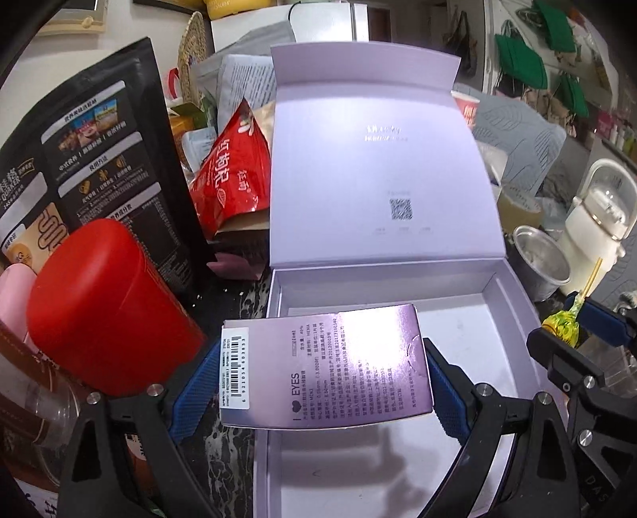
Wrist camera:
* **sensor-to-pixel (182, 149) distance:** 12.0 inches.
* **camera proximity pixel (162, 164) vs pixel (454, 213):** Pixel (162, 164).
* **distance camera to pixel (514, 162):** 15.1 inches.
